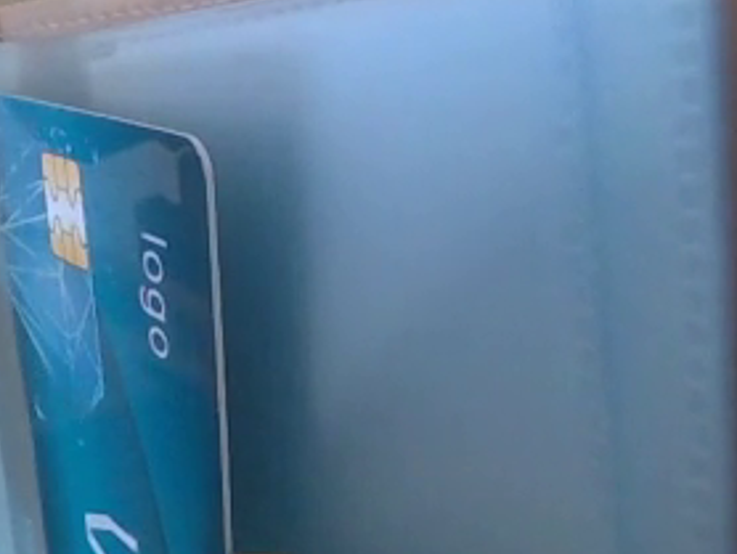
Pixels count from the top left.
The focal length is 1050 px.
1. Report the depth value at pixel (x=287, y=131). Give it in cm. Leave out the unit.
9.1
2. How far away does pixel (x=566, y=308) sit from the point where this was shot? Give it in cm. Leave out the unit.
8.0
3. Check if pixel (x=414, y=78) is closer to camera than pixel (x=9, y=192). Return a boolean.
true
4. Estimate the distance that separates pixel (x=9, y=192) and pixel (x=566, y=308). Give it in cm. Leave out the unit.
6.5
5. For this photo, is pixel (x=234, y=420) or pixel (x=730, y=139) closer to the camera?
pixel (x=730, y=139)
